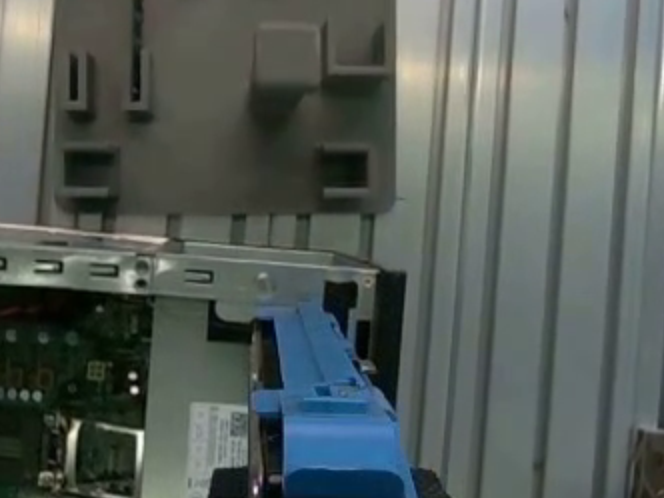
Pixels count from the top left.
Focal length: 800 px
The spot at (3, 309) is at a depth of 0.32 meters.
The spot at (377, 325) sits 0.33 meters from the camera.
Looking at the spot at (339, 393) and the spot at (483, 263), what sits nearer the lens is the spot at (339, 393).
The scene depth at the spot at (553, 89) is 0.51 meters.
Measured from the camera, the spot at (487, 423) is 0.51 meters away.
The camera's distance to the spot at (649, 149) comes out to 0.51 meters.
